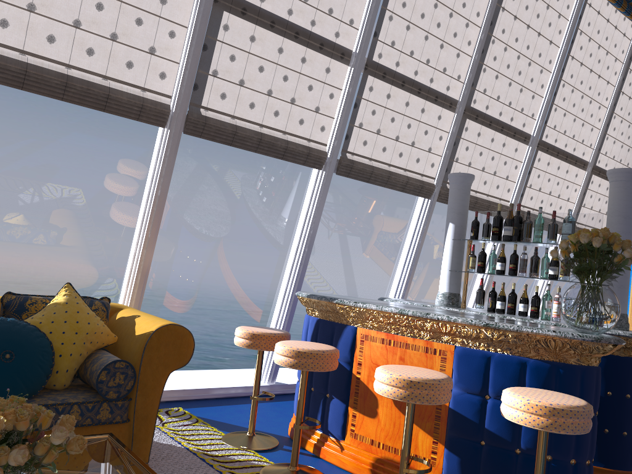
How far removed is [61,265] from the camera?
73.9 ft

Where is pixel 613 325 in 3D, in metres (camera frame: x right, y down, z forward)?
(1.46, 0.42, 2.80)

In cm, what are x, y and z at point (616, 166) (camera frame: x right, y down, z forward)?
(435, -115, 825)

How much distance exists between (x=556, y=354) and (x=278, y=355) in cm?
153

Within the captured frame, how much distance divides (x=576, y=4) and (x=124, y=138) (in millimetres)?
21028

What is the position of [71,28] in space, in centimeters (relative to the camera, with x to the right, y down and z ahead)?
(-165, -138, 352)

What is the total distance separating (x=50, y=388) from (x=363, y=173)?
3310mm

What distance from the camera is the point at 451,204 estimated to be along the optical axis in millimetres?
4653

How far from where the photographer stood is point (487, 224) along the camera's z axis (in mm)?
4434

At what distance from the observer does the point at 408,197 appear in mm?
28454

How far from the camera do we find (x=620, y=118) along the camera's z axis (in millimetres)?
7916

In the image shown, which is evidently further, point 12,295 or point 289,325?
point 289,325

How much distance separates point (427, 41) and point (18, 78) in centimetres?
361

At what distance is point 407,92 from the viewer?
537 centimetres

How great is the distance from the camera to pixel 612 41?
23.8ft

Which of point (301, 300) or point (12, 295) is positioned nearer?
point (12, 295)

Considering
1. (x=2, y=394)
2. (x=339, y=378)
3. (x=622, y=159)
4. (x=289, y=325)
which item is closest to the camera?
(x=2, y=394)

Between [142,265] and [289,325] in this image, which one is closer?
[142,265]

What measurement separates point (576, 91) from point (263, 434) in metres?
5.88

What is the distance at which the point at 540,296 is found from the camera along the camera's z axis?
4154mm

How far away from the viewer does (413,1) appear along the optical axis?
511cm

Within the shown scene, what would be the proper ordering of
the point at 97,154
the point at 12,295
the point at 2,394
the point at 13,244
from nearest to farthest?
the point at 2,394
the point at 12,295
the point at 13,244
the point at 97,154

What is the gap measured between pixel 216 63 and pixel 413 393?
9.47 ft
